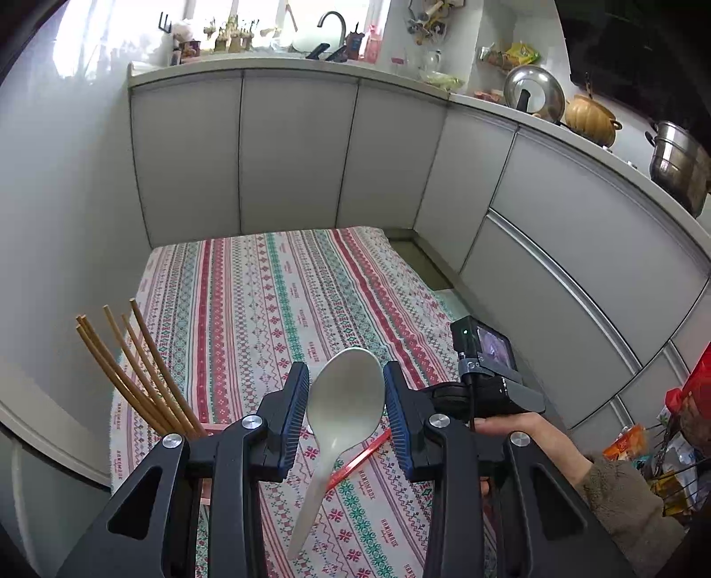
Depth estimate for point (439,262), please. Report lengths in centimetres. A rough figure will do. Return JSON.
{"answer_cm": 118}
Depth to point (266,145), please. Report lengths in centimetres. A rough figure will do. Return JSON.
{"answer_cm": 82}
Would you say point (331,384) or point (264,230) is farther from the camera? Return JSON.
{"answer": "point (264,230)"}
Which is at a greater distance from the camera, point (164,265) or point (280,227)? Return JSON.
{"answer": "point (280,227)"}
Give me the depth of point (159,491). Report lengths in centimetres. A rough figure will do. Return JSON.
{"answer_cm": 4}
